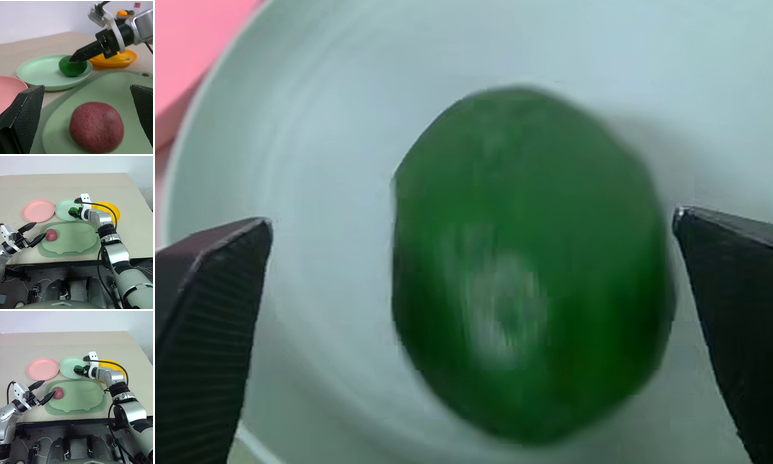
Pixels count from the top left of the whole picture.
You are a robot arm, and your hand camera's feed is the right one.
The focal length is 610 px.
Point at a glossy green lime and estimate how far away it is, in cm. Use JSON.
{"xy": [531, 259], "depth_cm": 9.7}
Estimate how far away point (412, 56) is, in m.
0.19
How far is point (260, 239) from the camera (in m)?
0.09
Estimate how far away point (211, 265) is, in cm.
7.5
